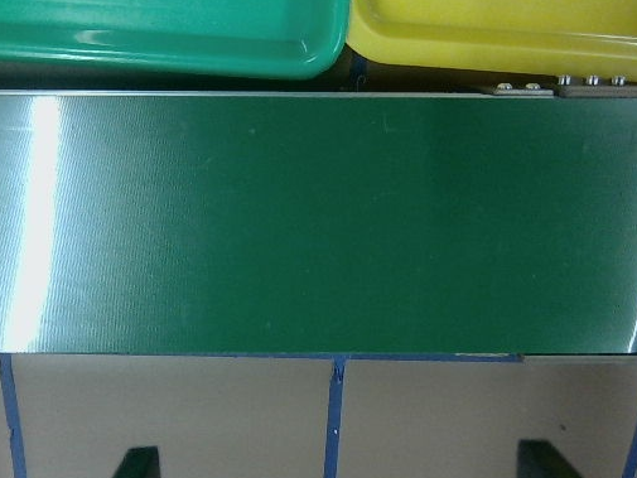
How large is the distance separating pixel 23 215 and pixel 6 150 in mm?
36

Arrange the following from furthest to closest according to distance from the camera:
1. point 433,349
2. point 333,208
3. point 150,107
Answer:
point 433,349 → point 333,208 → point 150,107

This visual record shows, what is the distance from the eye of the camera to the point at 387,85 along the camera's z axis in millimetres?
369

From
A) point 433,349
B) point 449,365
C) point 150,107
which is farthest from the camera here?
point 449,365

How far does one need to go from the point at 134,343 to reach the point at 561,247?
0.828 ft

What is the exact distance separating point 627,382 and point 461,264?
21.3 cm

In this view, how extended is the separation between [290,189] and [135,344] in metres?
0.132

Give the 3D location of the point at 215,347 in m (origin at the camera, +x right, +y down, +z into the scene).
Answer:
(-0.062, 0.065, 0.344)

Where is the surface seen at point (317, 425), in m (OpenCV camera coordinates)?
(-0.001, 0.144, 0.449)

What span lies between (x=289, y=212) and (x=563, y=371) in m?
0.259

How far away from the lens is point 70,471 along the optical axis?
1.489ft

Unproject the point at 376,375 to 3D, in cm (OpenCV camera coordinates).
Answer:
(4.3, 10.2, 43.7)

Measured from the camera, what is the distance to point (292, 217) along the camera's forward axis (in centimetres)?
32.2

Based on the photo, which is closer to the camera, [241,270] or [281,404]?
[241,270]

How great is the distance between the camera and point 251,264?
330mm

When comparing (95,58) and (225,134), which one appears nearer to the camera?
(225,134)

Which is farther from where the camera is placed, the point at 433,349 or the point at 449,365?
the point at 449,365

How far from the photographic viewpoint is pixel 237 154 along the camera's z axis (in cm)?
30.9

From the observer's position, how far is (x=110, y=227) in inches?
12.57

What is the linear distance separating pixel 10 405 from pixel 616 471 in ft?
1.570

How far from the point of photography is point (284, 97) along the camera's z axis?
30.0 cm

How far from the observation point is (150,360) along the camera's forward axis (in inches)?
16.73

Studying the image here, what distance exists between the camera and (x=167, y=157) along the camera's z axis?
30.8cm
